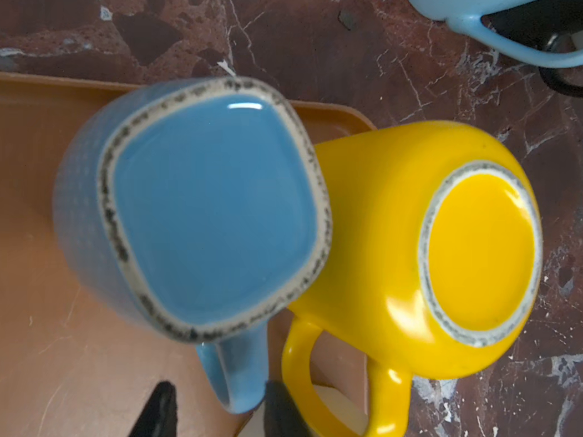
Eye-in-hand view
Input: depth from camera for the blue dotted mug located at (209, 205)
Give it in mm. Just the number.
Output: 78
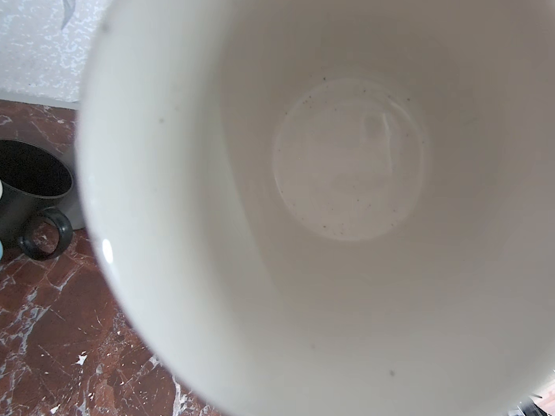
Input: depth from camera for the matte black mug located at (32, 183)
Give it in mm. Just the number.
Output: 370
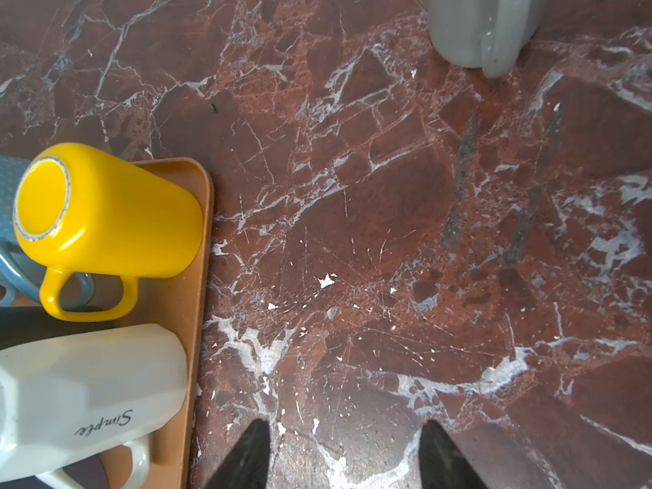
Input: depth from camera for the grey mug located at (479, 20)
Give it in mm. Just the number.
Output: 189
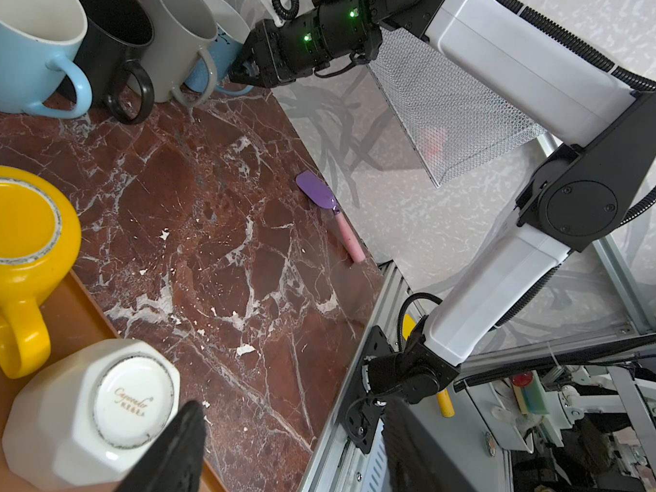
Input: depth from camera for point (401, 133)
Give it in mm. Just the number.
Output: 690
